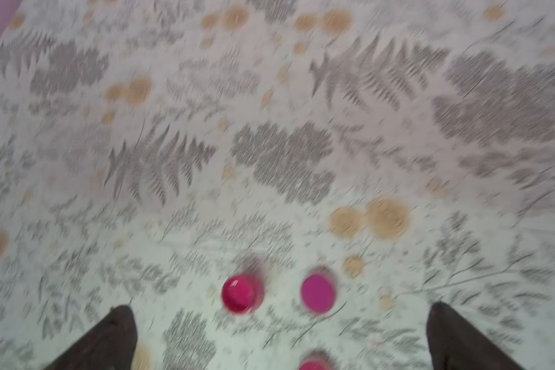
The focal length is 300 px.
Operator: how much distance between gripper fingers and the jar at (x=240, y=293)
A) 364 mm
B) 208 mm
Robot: B
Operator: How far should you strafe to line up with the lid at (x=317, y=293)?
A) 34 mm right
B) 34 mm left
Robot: A
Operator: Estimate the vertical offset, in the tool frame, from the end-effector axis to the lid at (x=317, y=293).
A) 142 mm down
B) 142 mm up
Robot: A
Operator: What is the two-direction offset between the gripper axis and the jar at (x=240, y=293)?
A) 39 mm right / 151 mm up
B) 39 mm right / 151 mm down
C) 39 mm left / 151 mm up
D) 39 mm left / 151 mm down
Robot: D
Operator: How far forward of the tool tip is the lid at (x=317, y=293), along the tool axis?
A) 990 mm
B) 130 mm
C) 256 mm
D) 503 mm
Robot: B
